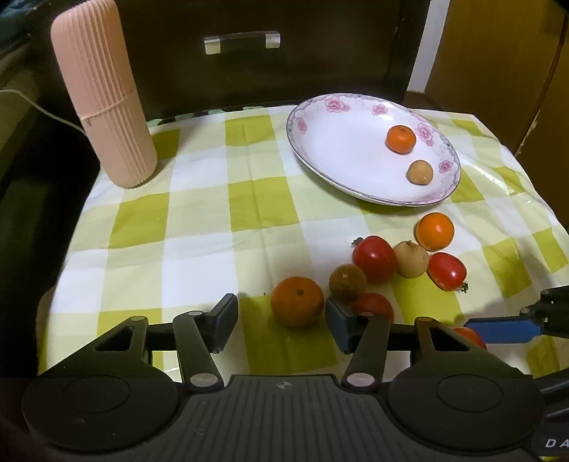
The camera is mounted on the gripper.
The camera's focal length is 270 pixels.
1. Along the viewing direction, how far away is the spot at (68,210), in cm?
About 23.6 centimeters.
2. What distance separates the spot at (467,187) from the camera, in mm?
The depth is 252 millimeters.
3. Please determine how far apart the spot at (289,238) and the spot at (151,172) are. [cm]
About 15.7 centimeters apart.
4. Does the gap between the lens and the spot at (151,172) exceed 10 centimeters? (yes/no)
yes
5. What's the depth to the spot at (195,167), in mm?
The camera is 254 millimeters from the spot at (195,167).
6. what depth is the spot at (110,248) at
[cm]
I'd say 19.6 centimeters.
